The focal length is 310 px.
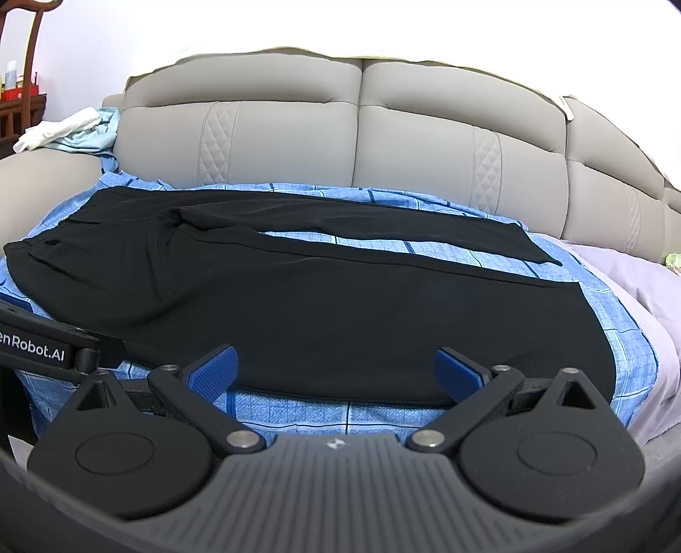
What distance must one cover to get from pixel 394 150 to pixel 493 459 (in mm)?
777

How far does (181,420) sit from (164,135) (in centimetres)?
85.6

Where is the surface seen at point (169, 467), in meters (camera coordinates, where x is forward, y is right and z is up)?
(0.043, -0.030, -0.036)

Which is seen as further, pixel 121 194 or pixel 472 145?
pixel 472 145

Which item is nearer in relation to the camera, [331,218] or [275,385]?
[275,385]

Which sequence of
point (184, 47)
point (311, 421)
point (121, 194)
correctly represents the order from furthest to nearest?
point (184, 47) > point (121, 194) > point (311, 421)

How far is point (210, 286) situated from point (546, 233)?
2.923 feet

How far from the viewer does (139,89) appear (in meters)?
0.69

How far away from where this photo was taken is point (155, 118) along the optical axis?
0.70 metres

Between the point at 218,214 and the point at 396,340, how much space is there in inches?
13.26

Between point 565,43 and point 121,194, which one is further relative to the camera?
point 565,43

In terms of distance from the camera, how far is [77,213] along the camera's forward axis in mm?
481

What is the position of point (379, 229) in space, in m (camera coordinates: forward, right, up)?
(0.511, 0.066, 0.065)

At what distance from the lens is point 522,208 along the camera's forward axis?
0.76 metres

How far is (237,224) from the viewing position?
0.45 m

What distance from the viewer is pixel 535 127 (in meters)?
0.74

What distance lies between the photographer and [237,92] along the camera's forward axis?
70.7 cm

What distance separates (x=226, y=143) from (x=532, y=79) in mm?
923

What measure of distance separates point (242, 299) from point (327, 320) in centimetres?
9.4

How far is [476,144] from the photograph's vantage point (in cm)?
73.1

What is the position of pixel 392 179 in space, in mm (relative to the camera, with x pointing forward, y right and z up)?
(750, 132, 221)

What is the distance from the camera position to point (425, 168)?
740mm

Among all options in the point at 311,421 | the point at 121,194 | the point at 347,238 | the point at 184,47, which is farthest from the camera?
the point at 184,47
